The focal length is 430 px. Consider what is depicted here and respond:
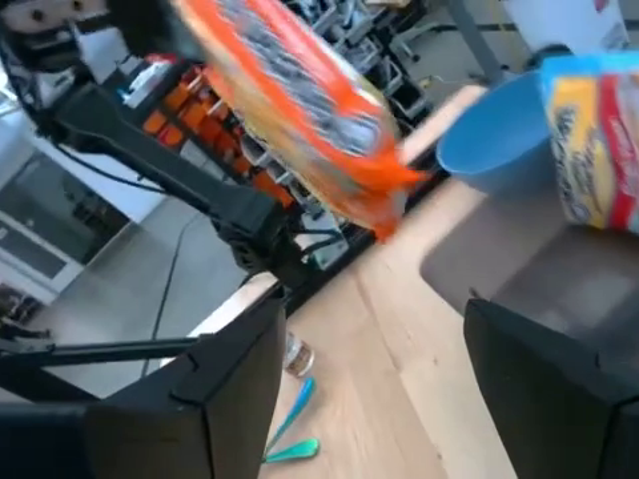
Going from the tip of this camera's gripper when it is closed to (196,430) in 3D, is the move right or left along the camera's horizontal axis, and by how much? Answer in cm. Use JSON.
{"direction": "left", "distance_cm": 3.0}

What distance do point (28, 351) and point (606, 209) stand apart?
67.0cm

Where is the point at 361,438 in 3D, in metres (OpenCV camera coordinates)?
(0.038, 0.181, 0.388)

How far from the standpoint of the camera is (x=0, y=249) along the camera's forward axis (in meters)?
4.692

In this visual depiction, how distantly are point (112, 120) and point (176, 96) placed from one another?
6.179 feet

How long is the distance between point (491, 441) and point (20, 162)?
5.407 meters

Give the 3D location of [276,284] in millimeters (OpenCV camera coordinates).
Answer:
(-65, 68, 656)

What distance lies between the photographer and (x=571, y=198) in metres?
0.335

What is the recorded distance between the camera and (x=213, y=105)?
2.142 metres

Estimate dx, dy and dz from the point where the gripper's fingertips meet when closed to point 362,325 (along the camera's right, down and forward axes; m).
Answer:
(0.036, 0.079, 0.382)

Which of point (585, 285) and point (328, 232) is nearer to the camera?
point (585, 285)

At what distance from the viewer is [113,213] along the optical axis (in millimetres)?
5012

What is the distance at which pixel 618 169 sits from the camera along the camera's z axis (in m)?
0.286

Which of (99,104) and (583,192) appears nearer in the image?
(583,192)

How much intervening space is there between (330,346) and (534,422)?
44.1 cm

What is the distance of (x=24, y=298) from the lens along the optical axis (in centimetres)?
486.7

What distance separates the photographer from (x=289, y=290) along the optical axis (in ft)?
2.018

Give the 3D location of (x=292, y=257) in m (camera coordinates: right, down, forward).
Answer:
(-0.037, 0.025, 0.589)

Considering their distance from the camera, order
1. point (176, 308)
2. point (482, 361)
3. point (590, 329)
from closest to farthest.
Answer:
point (482, 361) < point (590, 329) < point (176, 308)

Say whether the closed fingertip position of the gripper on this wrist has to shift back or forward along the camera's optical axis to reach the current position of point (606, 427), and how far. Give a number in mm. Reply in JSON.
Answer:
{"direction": "back", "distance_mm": 51}

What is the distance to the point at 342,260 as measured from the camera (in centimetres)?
59.2

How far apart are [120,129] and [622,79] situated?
50.7 cm

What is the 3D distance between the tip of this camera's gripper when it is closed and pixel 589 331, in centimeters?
20.2

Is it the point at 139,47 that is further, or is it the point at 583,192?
the point at 583,192

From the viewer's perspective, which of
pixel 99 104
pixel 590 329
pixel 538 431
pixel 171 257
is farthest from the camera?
pixel 171 257

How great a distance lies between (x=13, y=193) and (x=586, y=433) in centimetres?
564.6

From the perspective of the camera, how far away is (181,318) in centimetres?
299.8
